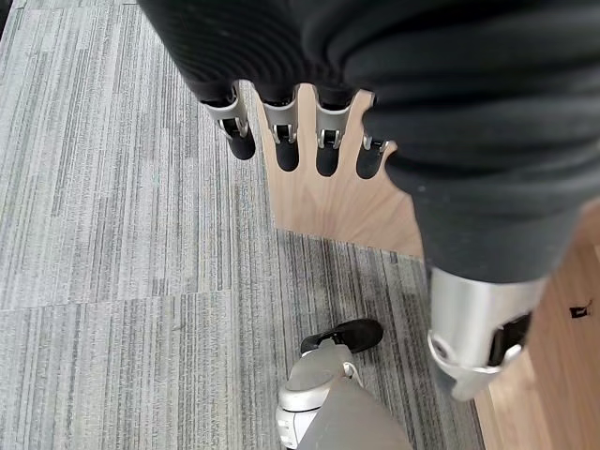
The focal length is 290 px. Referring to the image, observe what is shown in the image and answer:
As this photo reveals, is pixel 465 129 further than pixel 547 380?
No

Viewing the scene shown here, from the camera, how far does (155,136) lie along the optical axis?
2.611ft

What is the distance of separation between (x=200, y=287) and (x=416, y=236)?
47.7 cm

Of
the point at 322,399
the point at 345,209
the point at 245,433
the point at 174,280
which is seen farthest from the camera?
the point at 174,280

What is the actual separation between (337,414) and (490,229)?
0.677 feet

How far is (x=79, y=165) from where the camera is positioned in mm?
758

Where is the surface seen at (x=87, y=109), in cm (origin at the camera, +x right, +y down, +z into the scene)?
(-60.5, -36.6, 81.8)

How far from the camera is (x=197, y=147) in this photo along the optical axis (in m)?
0.789

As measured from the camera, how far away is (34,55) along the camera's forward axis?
0.875 m

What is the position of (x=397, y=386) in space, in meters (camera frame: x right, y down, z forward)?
(0.186, 0.301, 0.616)

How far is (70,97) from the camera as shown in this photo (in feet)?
2.719

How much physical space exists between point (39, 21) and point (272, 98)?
4.326 feet

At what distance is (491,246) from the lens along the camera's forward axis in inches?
2.25

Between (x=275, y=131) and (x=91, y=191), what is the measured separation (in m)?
0.775

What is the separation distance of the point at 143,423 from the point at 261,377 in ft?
0.775

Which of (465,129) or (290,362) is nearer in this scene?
(465,129)

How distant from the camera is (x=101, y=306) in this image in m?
0.644

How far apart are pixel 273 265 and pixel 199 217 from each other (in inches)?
8.71

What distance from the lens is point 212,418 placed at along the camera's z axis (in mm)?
585

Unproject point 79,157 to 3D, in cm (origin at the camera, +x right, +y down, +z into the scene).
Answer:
(-58.8, -21.7, 76.5)

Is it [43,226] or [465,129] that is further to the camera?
[43,226]

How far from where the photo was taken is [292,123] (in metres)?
0.155

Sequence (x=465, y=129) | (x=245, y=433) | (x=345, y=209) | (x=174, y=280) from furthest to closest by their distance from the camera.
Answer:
(x=174, y=280) > (x=245, y=433) > (x=345, y=209) > (x=465, y=129)
